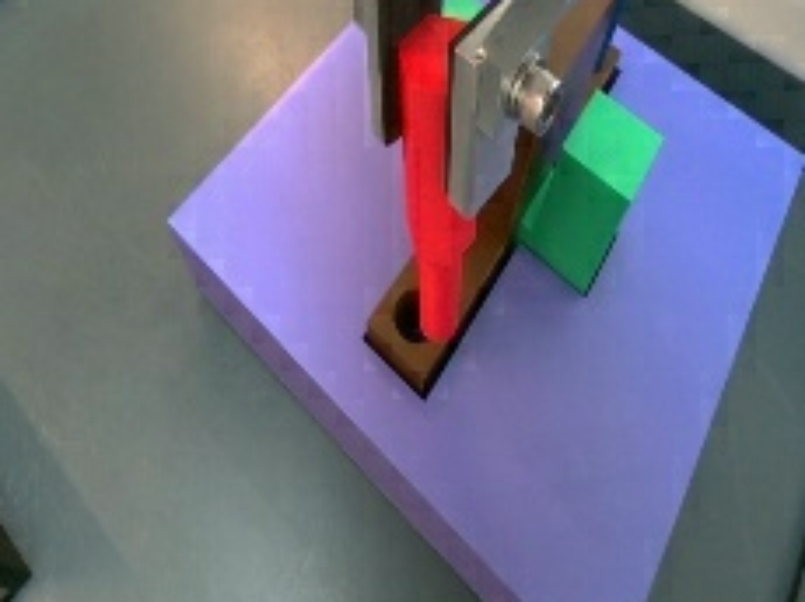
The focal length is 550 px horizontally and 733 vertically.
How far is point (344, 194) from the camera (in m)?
0.260
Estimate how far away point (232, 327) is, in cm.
28.5
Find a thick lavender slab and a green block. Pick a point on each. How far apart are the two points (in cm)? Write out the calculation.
Thick lavender slab: at (551, 463), depth ≈ 21.6 cm
Green block: at (575, 211), depth ≈ 22.1 cm
Difference in the image plane ≈ 7.6 cm
Depth difference = 22.1 − 21.6 = 0.5 cm
Total distance = √(difference in the image plane² + depth difference²) = √(7.6² + 0.5²) = 7.6 cm
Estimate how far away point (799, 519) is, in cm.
26.7
